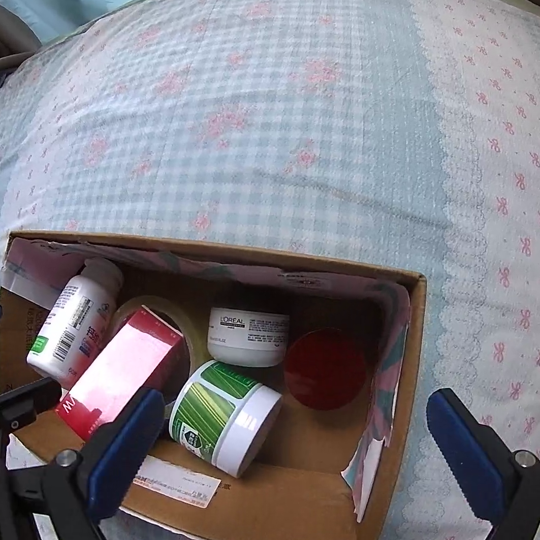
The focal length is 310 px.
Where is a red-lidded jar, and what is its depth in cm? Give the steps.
Position in the image: (325, 368)
Edges: (284, 377), (365, 361)
Size in the image = √((365 − 284)² + (377 − 361)²) = 83 px
Physical size ≈ 5.3 cm
Distance = focal length × physical size ÷ size in the image = 310 × 5.3 ÷ 83 = 19.8 cm
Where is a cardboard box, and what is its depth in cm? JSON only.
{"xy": [292, 524], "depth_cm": 15.8}
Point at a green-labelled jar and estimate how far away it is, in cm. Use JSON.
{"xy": [223, 415], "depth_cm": 17.3}
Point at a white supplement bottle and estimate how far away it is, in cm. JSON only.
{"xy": [72, 323], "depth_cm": 18.4}
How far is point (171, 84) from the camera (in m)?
0.27
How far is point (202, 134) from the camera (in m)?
0.26
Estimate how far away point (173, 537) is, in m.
0.23
